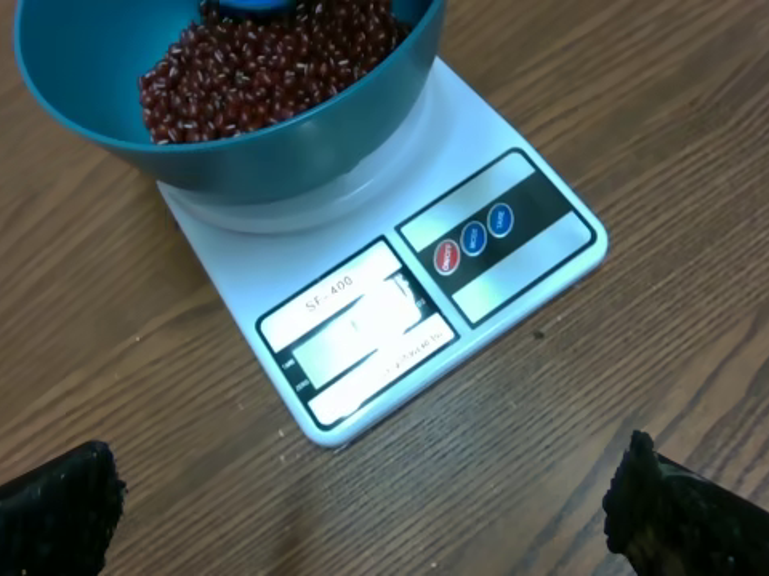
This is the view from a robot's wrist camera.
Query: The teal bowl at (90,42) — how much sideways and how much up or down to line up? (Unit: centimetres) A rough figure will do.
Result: Left 12 centimeters, up 7 centimeters
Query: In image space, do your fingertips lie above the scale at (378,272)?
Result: No
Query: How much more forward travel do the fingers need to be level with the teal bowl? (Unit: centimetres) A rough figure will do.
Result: 18 centimeters
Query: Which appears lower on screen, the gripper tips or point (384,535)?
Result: Point (384,535)
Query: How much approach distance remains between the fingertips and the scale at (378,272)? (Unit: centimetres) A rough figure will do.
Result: 13 centimeters
